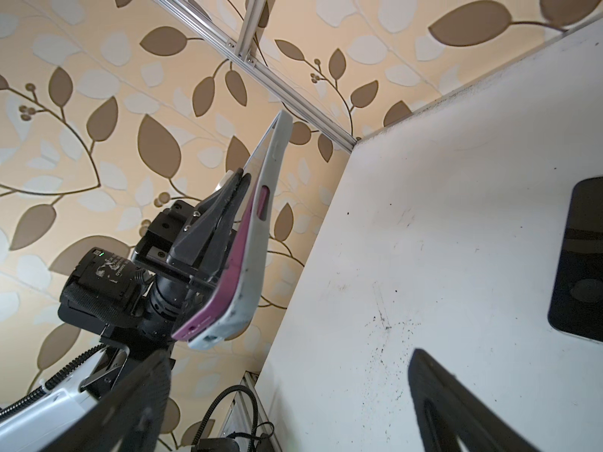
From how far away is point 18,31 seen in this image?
0.519 meters

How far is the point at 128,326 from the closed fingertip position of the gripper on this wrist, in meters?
0.231

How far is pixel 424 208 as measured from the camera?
441 mm

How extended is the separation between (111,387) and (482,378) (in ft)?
1.233

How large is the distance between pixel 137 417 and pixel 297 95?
81.5 cm

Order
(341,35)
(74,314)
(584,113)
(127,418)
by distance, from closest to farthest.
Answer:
(127,418), (74,314), (584,113), (341,35)

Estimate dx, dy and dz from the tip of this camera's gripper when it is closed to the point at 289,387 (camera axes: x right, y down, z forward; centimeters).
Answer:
(-2.0, 26.1, 43.1)

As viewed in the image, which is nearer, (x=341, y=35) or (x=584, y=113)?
(x=584, y=113)

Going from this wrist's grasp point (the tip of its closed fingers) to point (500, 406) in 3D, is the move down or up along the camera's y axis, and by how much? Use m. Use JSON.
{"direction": "down", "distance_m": 0.111}

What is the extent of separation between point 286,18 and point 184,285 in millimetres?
603

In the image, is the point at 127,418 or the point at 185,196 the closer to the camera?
the point at 127,418

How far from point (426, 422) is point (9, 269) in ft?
2.574

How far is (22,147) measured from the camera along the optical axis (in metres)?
0.519

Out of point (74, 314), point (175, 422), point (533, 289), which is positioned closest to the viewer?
point (74, 314)

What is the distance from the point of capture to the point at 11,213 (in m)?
0.511

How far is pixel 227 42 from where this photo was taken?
2.257 feet

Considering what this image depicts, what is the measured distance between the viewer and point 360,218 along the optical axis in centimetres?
59.4

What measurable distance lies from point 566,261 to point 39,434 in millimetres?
544

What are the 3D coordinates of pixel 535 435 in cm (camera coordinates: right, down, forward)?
(19.5, 16.4, 22.6)

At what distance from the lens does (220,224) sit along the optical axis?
0.658 feet

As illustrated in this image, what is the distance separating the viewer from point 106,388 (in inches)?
9.71

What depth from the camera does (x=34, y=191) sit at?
1.729 ft

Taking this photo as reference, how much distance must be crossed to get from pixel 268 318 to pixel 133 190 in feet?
1.593

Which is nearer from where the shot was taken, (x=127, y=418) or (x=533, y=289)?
(x=127, y=418)

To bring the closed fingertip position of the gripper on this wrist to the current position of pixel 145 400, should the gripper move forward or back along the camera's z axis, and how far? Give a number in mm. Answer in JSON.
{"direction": "back", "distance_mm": 18}

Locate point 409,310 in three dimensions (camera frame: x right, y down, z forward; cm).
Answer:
(15.5, 11.4, 37.7)

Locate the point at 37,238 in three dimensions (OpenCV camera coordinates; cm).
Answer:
(-58.1, 2.6, 52.9)
